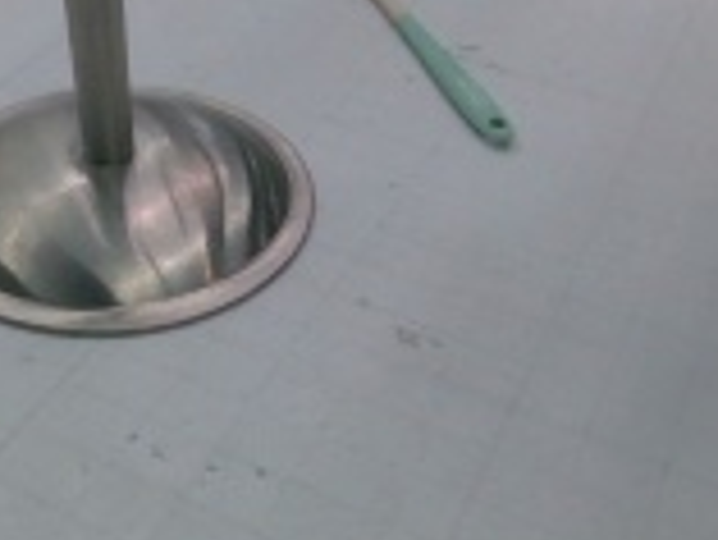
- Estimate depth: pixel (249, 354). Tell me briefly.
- From the viewpoint of this photo, pixel (249, 354) is 31.4cm away.
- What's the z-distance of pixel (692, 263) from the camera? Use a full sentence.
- Seen from the camera, pixel (692, 263) lies at a depth of 37.4cm.
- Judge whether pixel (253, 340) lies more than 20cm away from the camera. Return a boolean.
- True
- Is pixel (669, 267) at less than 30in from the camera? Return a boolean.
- True
